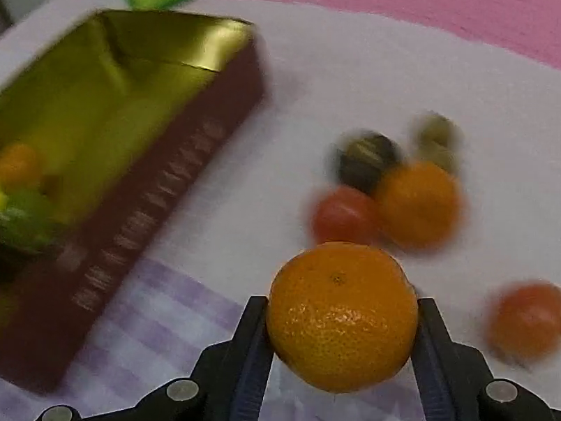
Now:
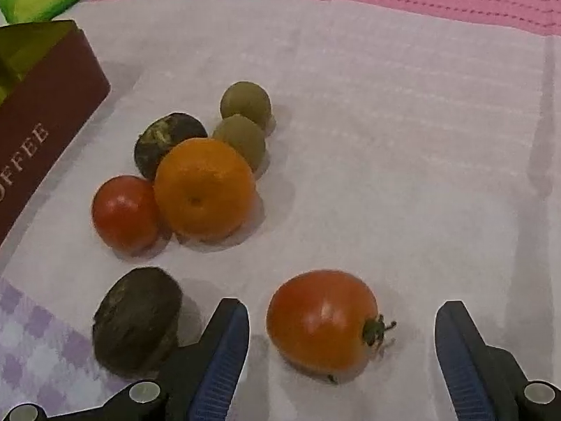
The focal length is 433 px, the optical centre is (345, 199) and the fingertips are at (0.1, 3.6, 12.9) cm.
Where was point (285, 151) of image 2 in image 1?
[466, 177]
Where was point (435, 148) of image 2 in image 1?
out of view
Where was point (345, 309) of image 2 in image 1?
[553, 310]
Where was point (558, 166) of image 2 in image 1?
out of view
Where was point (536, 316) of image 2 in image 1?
out of view
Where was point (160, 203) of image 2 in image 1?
[387, 217]
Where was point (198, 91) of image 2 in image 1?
[369, 109]
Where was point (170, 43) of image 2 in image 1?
[324, 56]
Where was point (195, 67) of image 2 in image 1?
[360, 85]
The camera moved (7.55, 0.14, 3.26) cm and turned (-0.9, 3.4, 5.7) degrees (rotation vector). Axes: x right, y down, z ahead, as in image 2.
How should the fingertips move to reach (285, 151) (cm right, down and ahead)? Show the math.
Match in image 1: (466, 177)
Lens distortion: small
With the camera's turn undone = (466, 177) rotated by (0.9, -3.4, -5.7) degrees = (436, 160)
Shift in x = 436 - 285 = 151 px
Pixels from centre = 436 - 345 = 91 px
Depth = (focal length * move right - pixels from centre * move ahead) / shift = (433 * 7.55 - 91 * 3.26) / 151 = (3269.15 - 296.66) / 151 = 2972.49 / 151 = 19.7 cm
Right of the camera = (x - centre x) * depth / focal length = (285 - 345) * 19.7 / 433 = -2.7 cm
Down from the camera = (y - centre y) * depth / focal length = (151 - 199) * 19.7 / 433 = -2.2 cm
Offset = (right, down, depth) - fingertips = (-2.7, -2.2, 19.7) - (0.1, 3.6, 12.9) = (-2.8, -5.8, 6.8) cm
Between the fingers? no
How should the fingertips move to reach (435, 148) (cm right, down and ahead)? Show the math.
Match in image 1: out of view, so can't triangulate
Depth ~ 18.3 cm
Right of the camera = (x - centre x) * depth / focal length = (435 - 345) * 18.3 / 433 = 3.8 cm
Down from the camera = (y - centre y) * depth / focal length = (148 - 199) * 18.3 / 433 = -2.2 cm
Offset = (right, down, depth) - fingertips = (3.8, -2.2, 18.3) - (0.1, 3.6, 12.9) = (3.7, -5.8, 5.4) cm
Between the fingers? no
